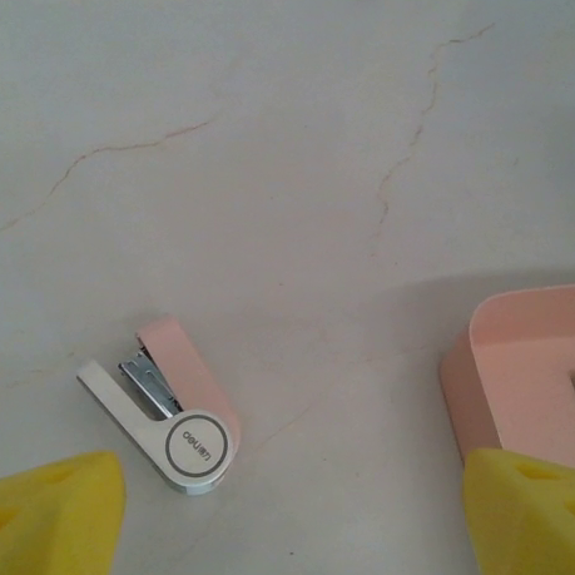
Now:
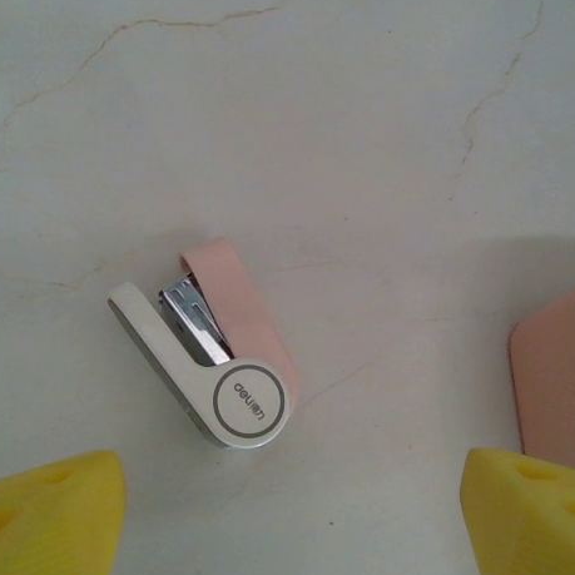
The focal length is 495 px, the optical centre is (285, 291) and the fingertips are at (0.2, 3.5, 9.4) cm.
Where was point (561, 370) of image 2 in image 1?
[470, 386]
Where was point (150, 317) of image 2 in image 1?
[109, 386]
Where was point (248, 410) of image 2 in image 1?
[196, 453]
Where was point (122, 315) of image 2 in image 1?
[87, 387]
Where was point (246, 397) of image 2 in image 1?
[193, 443]
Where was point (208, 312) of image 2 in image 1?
[160, 377]
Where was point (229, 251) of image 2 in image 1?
[174, 322]
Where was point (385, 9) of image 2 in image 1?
[300, 109]
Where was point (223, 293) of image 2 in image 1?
[170, 358]
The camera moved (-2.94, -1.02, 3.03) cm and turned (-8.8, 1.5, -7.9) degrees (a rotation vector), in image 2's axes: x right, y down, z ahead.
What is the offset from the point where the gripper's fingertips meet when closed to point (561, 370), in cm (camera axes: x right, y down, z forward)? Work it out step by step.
Match in image 1: (470, 386)
Lens distortion: small
Corrected for the turn = (470, 386) rotated by (8.8, -1.5, 7.9) degrees = (443, 331)
Disparity in x = 443 - 561 = -118 px
Pixels from centre = 443 - 285 = 158 px
Depth = (focal length · move right - pixels from centre · move ahead) / disparity = (495 · (-2.94) - 158 · 3.03) / (-118) = (-1455.3 - 478.74) / (-118) = -1934.04 / (-118) = 16.4 cm
Right of the camera ≈ 9.3 cm
Down from the camera ≈ 2.7 cm
Offset = (right, down, depth) - fingertips = (9.3, 2.7, 16.4) - (0.2, 3.5, 9.4) = (9.1, -0.8, 7.0) cm
Would closing now pinch that exact spot? no
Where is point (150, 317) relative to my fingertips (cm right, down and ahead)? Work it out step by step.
Match in image 1: (109, 386)
Lens distortion: small
Corrected for the turn = (109, 386) rotated by (8.8, -1.5, 7.9) degrees = (91, 284)
Disparity in x = 91 - 150 = -59 px
Pixels from centre = 91 - 285 = -194 px
Depth = (focal length · move right - pixels from centre · move ahead) / disparity = (495 · (-2.94) - (-194) · 3.03) / (-59) = (-1455.3 - (-587.82)) / (-59) = -867.48 / (-59) = 14.7 cm
Right of the camera = (x - centre x) · depth / focal length = (150 - 285) · 14.7 / 495 = -4.0 cm
Down from the camera = (y - centre y) · depth / focal length = (317 - 291) · 14.7 / 495 = 0.8 cm
Offset = (right, down, depth) - fingertips = (-4.0, 0.8, 14.7) - (0.2, 3.5, 9.4) = (-4.2, -2.7, 5.3) cm
Would closing now pinch that exact spot? no
